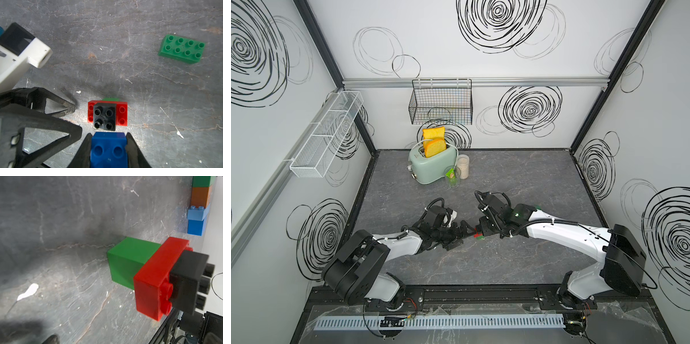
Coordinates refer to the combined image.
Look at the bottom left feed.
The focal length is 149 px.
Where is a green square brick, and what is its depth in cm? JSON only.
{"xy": [131, 259], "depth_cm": 11.9}
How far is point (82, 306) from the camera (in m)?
0.120
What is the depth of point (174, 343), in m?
0.452
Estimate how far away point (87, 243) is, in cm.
11.1
